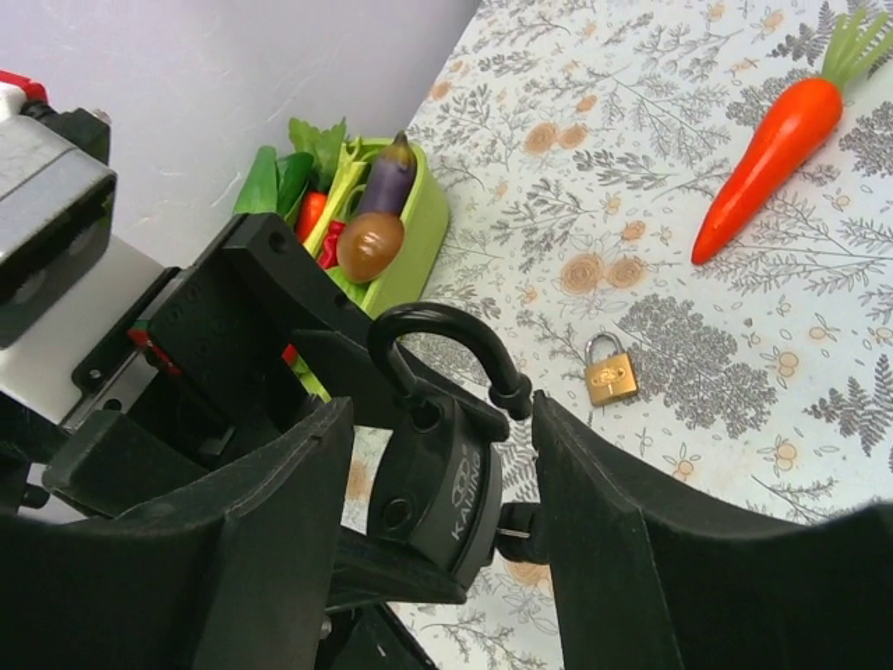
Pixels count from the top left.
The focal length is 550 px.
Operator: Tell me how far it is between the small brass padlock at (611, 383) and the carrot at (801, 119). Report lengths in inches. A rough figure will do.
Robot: Roughly 9 inches.
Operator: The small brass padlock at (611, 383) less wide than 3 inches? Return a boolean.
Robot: True
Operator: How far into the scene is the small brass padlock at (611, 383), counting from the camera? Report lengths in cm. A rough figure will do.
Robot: Roughly 41 centimetres.
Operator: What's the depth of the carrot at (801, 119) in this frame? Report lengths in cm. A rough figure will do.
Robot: Roughly 37 centimetres.
